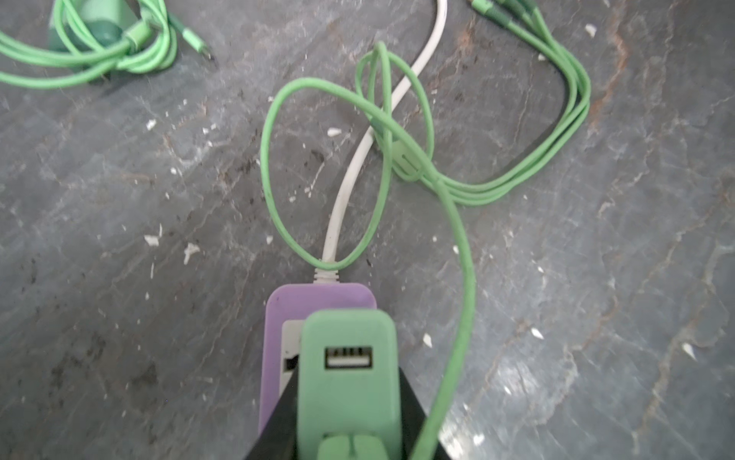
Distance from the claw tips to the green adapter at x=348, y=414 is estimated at 0.037 meters.
